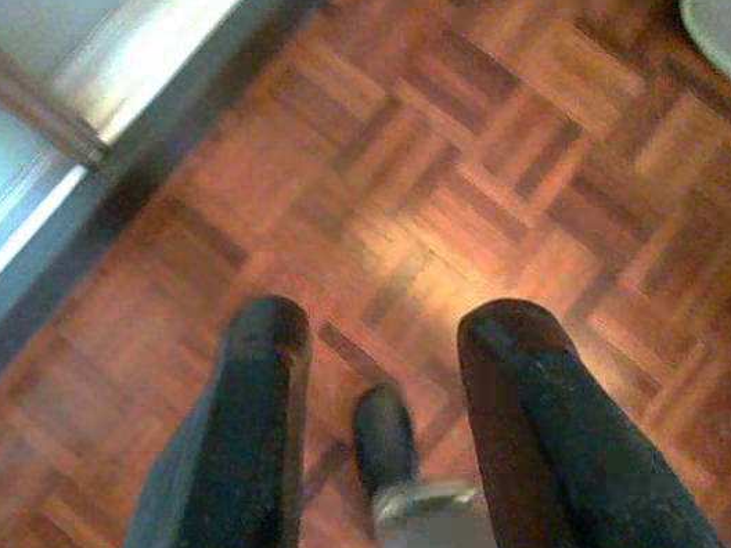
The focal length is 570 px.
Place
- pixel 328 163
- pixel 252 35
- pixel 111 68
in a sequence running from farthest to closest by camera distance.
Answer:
pixel 328 163 > pixel 252 35 > pixel 111 68

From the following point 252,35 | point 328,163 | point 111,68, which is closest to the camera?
point 111,68

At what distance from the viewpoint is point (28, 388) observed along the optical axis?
2.056 feet

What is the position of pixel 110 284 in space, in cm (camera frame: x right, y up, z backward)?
(-29.8, -1.2, -64.6)

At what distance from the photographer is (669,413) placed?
0.67 m

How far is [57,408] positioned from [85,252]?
18.6 centimetres

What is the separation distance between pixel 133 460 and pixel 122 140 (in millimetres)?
351

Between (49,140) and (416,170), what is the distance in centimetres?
39.2

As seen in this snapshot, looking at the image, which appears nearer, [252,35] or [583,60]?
[252,35]

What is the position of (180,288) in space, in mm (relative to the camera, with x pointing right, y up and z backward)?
(-215, -17, -649)

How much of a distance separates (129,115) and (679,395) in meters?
0.69

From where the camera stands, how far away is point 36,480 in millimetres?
613

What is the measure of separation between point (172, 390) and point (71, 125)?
0.30m

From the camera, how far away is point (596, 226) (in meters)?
0.69

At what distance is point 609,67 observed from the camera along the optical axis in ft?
2.34

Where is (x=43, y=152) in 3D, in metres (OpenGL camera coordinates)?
(-0.306, 0.115, -0.528)

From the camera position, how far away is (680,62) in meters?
0.72

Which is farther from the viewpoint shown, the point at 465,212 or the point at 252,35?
the point at 465,212

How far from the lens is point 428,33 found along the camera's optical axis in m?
0.71

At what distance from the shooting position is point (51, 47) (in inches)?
19.13

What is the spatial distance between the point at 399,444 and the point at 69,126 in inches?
17.34

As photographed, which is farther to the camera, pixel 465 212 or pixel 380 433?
pixel 465 212

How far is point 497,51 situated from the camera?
2.328ft
